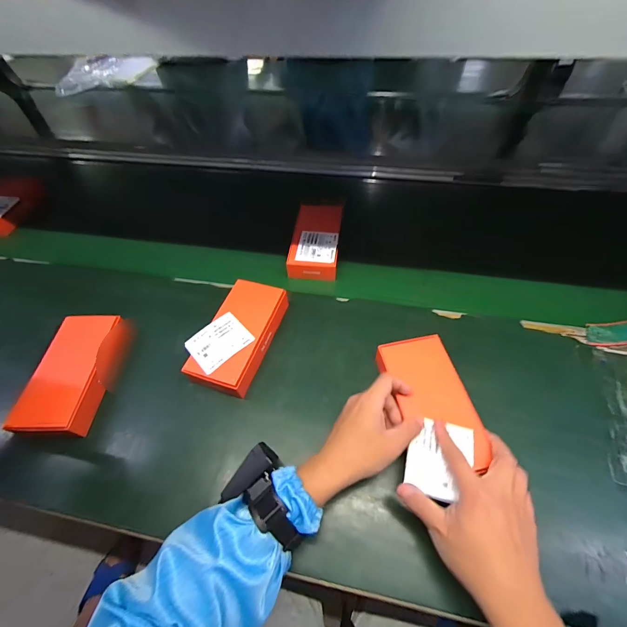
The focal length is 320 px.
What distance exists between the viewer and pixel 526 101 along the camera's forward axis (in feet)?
3.723

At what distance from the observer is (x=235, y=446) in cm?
41.9

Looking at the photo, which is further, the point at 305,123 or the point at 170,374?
the point at 305,123

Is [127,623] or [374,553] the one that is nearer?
[127,623]

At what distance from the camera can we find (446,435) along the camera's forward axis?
1.253 ft

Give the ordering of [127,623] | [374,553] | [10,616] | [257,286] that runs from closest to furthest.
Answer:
[127,623], [374,553], [257,286], [10,616]

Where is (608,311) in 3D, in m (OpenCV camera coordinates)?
(0.596, -0.003, 0.639)

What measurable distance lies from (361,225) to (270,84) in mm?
2142

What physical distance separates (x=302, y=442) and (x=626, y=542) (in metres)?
0.393

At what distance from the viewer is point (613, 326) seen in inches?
20.55

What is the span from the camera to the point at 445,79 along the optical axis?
1.891 m

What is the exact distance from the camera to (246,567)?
0.988ft

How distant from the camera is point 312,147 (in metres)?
1.804

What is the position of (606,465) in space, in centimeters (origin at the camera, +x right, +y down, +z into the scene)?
(37.9, 19.6, 40.9)

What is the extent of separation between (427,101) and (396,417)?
223.9 cm

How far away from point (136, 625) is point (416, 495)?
10.81 inches

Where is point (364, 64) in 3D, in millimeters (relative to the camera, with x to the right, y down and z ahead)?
(274, -1339, 1702)

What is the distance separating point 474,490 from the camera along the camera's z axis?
1.068 feet

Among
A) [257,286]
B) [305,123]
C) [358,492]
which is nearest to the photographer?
[358,492]

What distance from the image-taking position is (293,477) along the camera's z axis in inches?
13.30

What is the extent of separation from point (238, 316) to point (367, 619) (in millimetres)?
538

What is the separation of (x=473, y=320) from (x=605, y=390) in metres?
0.203
